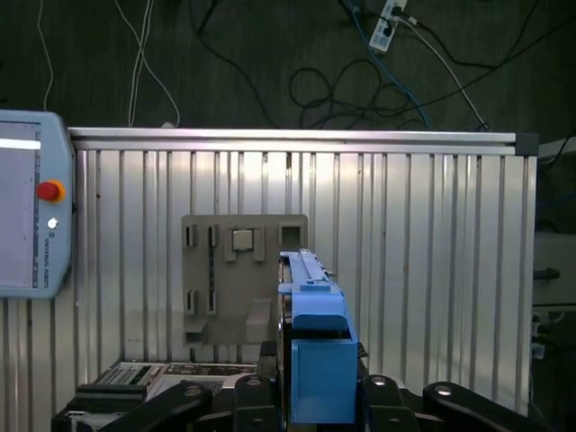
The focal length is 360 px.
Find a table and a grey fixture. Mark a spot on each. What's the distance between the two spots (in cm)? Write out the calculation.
Table: pixel (433, 270), depth ~ 60.1 cm
Grey fixture: pixel (235, 270), depth ~ 59.1 cm
Gap across the image ~ 33.3 cm
Depth gap = 60.1 - 59.1 = 1.0 cm
Straight-line distance = sqrt(gap across the image**2 + depth gap**2) = sqrt(33.3**2 + 1.0**2) = 33.3 cm
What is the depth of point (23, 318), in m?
0.602
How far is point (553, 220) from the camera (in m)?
1.433
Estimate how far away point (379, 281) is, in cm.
60.2
